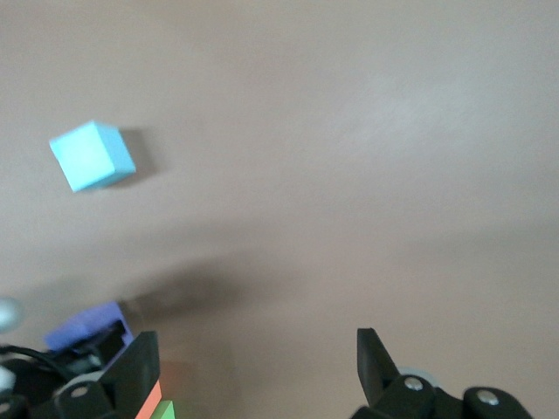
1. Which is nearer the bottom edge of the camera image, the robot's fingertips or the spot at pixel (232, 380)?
The spot at pixel (232, 380).
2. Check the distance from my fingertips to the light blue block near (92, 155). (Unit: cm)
32.5 centimeters.
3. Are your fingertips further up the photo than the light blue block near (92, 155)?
No.
